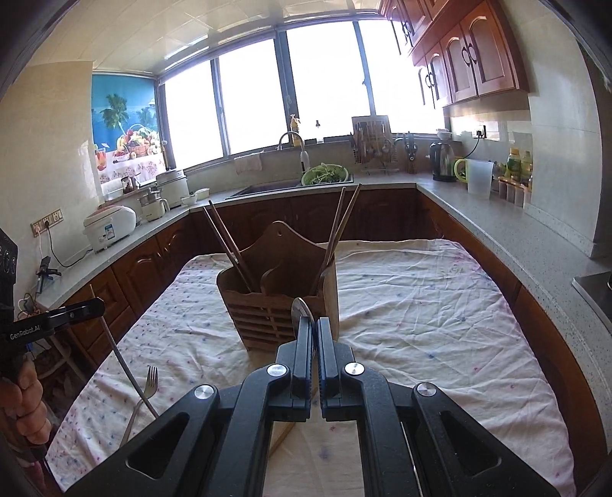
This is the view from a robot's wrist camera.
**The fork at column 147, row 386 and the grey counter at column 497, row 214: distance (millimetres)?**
Looks like 1013 millimetres.

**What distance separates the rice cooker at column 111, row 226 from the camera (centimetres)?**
About 95.1 centimetres from the camera.

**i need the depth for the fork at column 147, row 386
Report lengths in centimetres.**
Close to 27.9 centimetres.

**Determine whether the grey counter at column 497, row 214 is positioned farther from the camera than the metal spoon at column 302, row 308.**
Yes.

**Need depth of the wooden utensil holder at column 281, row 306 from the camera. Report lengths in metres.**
It's roughly 0.284 metres from the lens.

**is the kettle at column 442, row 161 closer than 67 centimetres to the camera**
No.

